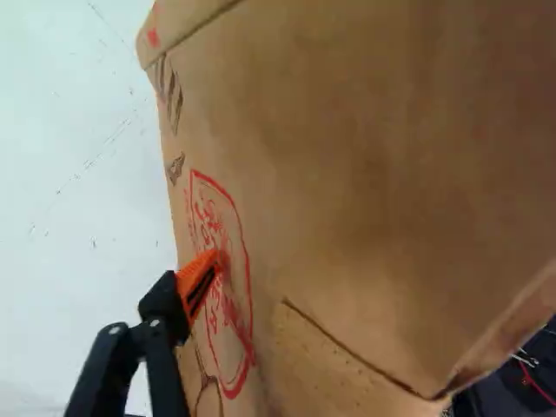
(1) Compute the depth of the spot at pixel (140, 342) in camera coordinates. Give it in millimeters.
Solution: 107
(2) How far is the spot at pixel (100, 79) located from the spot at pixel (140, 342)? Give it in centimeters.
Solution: 30
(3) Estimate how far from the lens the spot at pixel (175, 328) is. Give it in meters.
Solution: 0.11
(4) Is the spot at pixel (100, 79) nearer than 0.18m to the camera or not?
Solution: No.
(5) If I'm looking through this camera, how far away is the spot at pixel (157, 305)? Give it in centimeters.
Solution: 11
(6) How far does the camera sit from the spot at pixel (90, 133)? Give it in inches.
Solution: 10
